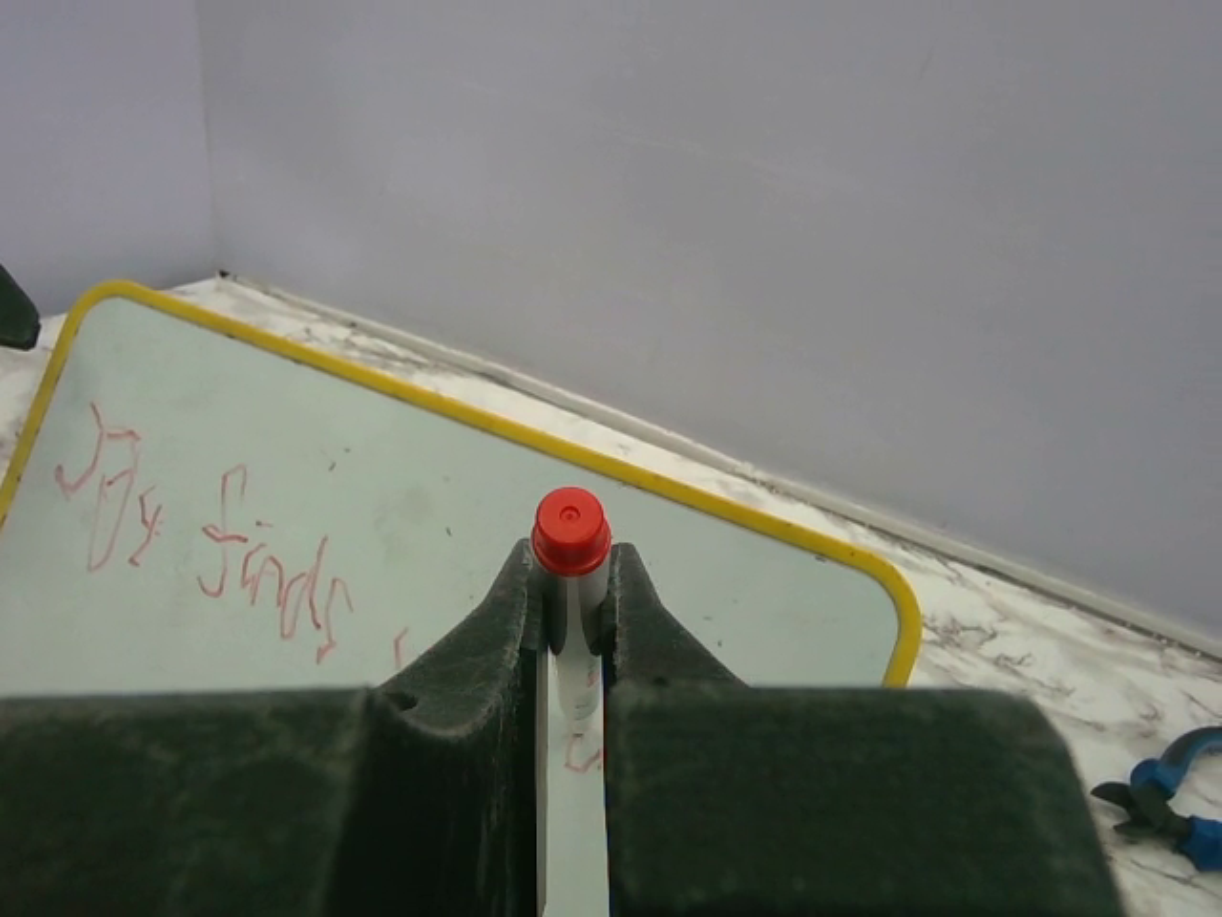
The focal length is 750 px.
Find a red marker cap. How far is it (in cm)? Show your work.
Pixel: (569, 539)
Edges: (533, 532), (610, 532)
Size in the image = 610 - 533 = 77 px
Actual size: about 1.0 cm
Distance = focal length * actual size / size in the image = 750 * 1.0 / 77 = 9.7 cm
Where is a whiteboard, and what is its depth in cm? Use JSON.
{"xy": [239, 507], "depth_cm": 24.1}
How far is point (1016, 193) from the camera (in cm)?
51.0
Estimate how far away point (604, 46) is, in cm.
57.8
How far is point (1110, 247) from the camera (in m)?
0.500
